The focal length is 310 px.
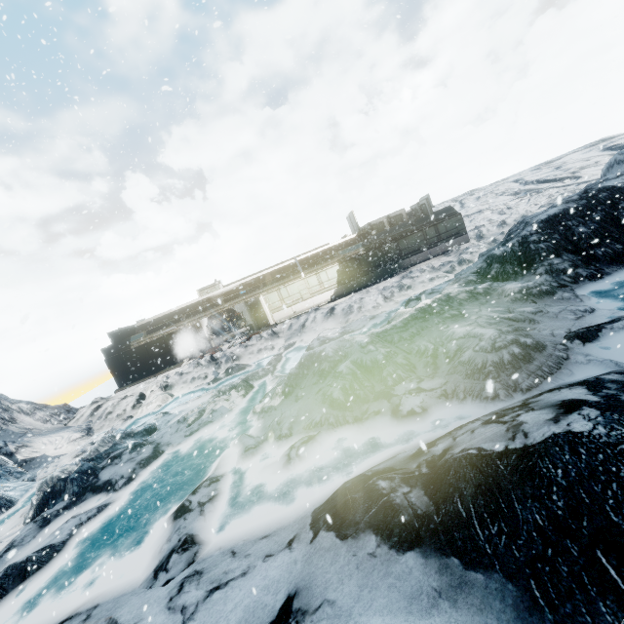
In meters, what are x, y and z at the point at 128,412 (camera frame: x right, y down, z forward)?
(-11.79, 6.47, 20.02)

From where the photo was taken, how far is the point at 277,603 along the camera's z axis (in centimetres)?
444

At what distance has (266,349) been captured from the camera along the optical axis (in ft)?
71.6

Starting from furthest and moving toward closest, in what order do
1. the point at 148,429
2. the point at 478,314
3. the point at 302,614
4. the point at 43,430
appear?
1. the point at 43,430
2. the point at 148,429
3. the point at 478,314
4. the point at 302,614

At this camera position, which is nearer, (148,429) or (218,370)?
(148,429)

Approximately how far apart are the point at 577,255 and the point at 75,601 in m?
19.4

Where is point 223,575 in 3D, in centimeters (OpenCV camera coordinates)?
(-152, 454, 538)

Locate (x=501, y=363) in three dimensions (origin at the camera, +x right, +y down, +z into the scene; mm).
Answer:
(4784, 1291, 7871)

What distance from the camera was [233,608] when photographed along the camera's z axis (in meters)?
4.68

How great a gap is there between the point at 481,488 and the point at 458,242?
2588cm

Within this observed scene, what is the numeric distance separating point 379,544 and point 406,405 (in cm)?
426

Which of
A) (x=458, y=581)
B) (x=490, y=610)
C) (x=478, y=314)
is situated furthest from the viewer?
(x=478, y=314)

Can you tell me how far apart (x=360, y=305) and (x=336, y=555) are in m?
17.5

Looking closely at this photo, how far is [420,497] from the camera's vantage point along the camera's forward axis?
4.82 metres

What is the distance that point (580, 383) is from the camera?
19.9ft

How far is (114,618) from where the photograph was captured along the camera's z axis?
5.42 metres

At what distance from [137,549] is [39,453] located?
1562 cm

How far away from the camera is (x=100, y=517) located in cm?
952

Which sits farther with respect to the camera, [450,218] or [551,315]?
[450,218]

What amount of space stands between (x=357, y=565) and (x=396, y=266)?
24.3m

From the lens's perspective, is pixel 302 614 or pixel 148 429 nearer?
pixel 302 614

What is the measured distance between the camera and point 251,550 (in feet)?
19.0

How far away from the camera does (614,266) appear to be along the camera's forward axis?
11.9 m
